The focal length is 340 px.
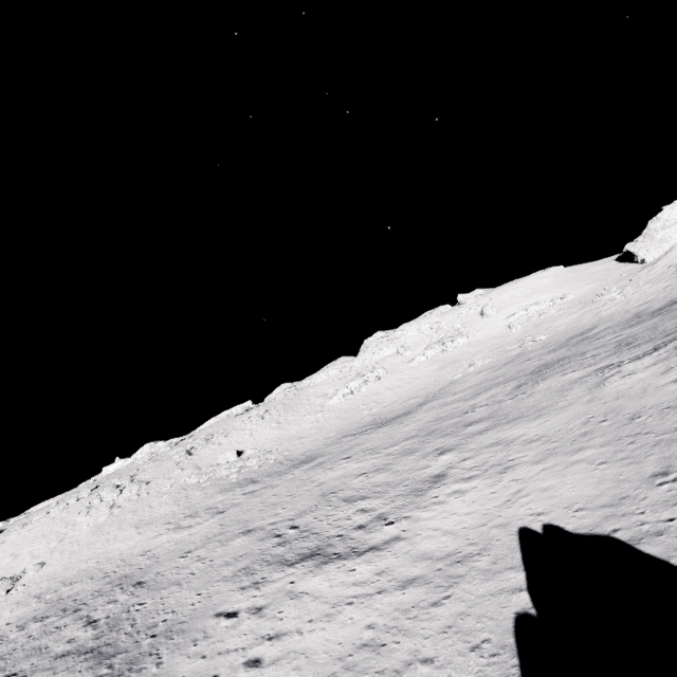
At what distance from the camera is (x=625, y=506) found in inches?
430

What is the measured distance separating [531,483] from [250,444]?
130 feet

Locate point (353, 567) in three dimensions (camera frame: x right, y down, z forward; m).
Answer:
(0.65, 9.64, 14.24)

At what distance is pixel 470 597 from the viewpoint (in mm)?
10469

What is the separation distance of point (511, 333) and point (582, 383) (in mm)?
34684

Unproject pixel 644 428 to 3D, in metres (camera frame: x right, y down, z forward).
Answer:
(12.74, 3.76, 14.08)

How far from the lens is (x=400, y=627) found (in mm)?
10383

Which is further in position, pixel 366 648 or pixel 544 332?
pixel 544 332

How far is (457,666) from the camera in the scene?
8.46 meters

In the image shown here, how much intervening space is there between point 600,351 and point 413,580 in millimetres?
23611

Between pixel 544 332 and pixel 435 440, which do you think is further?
pixel 544 332

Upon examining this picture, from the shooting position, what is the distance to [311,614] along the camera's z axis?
12438 millimetres

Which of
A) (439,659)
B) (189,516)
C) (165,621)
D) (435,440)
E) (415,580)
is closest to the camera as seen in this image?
(439,659)

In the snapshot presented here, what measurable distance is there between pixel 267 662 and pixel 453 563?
7.01 meters

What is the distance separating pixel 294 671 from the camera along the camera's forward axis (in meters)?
10.3

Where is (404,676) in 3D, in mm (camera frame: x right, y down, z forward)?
(1714, 8760, 8773)

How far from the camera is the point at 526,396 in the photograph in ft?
79.9

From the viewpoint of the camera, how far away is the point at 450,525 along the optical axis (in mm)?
14461

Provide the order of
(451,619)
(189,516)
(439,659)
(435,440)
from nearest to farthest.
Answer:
(439,659) < (451,619) < (435,440) < (189,516)

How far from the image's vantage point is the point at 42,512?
44562 mm

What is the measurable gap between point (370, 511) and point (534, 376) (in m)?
19.1

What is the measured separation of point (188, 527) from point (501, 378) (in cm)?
3216

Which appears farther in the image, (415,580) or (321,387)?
(321,387)
